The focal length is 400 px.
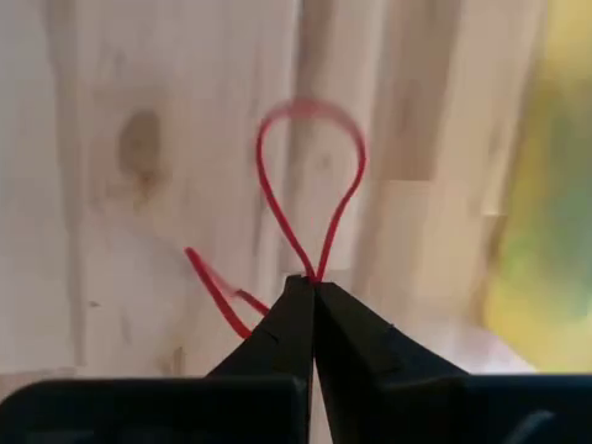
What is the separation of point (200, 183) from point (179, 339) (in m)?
0.077

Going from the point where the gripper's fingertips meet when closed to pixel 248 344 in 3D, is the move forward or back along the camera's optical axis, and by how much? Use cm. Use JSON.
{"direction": "back", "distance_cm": 4.2}

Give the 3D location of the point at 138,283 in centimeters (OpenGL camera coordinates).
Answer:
(-7.0, -2.7, -17.5)

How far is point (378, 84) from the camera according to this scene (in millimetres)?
193

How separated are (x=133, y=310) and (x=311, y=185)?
10.0cm

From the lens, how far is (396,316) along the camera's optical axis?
0.774 feet

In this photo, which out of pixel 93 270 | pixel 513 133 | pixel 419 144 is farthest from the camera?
pixel 513 133

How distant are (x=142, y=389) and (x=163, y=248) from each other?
0.487 feet

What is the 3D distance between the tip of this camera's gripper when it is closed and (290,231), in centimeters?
8.8

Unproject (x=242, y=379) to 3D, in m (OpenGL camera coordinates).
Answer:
(-0.005, -0.014, -0.035)

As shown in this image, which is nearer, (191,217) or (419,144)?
(191,217)

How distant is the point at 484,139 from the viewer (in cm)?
22.6

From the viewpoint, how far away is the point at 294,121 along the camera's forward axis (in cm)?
18.2

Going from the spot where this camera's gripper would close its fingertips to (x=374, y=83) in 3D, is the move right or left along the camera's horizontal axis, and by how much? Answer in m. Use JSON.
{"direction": "right", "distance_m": 0.031}

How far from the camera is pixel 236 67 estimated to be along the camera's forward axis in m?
0.167

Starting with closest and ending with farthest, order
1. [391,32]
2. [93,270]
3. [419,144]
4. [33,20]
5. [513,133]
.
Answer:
[33,20]
[93,270]
[391,32]
[419,144]
[513,133]

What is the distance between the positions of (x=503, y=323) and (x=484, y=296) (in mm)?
23

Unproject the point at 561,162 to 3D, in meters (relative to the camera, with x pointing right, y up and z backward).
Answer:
(0.147, 0.033, -0.225)

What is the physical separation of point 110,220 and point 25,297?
4.7 centimetres

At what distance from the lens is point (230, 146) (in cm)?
17.4

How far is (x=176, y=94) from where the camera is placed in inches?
6.33

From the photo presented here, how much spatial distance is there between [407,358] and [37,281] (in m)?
0.157

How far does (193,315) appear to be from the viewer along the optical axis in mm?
189

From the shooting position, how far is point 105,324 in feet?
0.572

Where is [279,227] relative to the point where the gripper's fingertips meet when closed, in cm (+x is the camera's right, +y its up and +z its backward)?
(-1.5, 1.6, -8.4)

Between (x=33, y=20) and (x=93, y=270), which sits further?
(x=93, y=270)

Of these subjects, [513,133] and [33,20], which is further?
[513,133]
